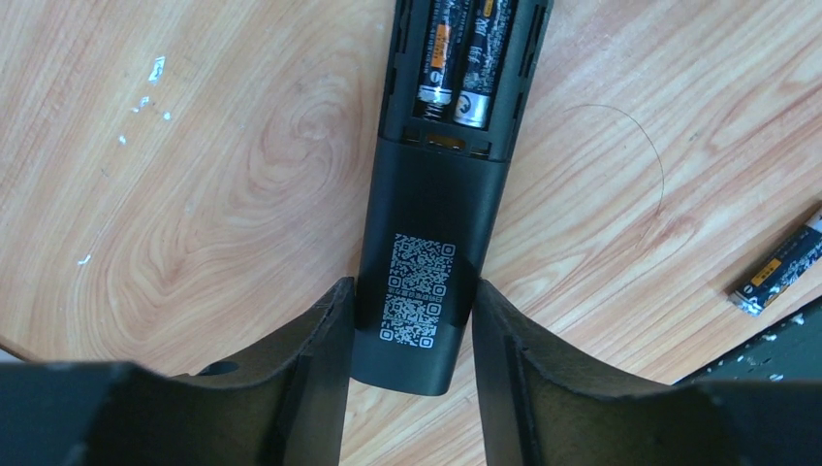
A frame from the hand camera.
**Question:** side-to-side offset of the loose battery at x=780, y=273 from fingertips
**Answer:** Right: 11.9 cm

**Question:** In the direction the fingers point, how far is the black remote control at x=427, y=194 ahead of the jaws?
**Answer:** 0.6 cm

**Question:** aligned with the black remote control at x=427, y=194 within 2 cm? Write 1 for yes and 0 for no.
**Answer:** 0

